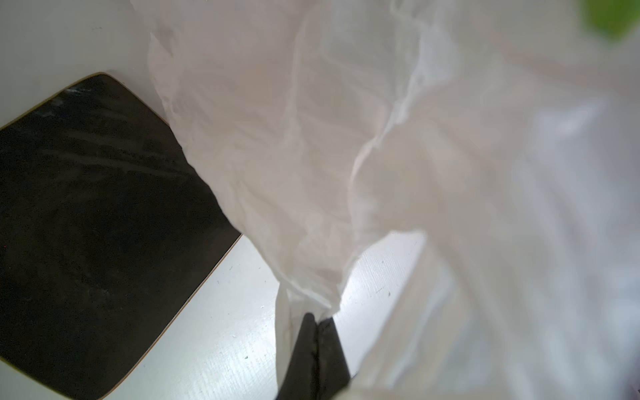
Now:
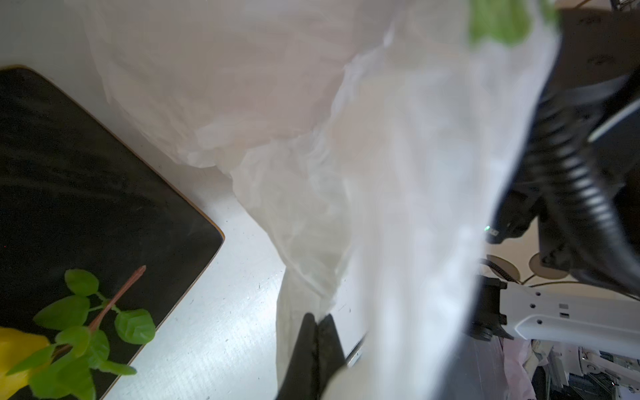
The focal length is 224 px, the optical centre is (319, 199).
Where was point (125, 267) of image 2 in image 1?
[175, 232]
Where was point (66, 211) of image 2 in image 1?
[133, 184]
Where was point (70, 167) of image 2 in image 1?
[135, 150]
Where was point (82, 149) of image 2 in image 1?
[144, 135]
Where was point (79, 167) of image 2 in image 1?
[142, 149]
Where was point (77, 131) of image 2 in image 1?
[140, 122]
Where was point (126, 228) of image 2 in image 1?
[175, 199]
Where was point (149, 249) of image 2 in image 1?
[193, 218]
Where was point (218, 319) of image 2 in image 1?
[253, 287]
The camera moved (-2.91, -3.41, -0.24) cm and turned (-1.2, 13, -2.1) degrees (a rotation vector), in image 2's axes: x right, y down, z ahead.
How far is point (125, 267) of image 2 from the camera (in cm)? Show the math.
Same point in image 1: (175, 232)
Lens distortion: small
Without the rotation = (175, 232) rotated by (1.2, -13, 2.1) degrees = (88, 226)
Parallax in y = 226 - 267 = -41 px
Pixels from centre = 226 - 199 = 27 px
Depth = (focal length * move down - pixels from centre * move ahead) / parallax = (224 * (-3.41) - 27 * (-0.24)) / (-41) = (-763.84 - (-6.48)) / (-41) = -757.36 / (-41) = 18.5 cm
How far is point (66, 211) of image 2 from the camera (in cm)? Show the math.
Same point in image 1: (133, 184)
Lens distortion: small
Without the rotation = (133, 184) rotated by (1.2, -13, 2.1) degrees = (25, 165)
Parallax in y = 165 - 211 = -46 px
Pixels from centre = 165 - 199 = -34 px
Depth = (focal length * move down - pixels from centre * move ahead) / parallax = (224 * (-3.41) - (-34) * (-0.24)) / (-46) = (-763.84 - 8.16) / (-46) = -772 / (-46) = 16.8 cm
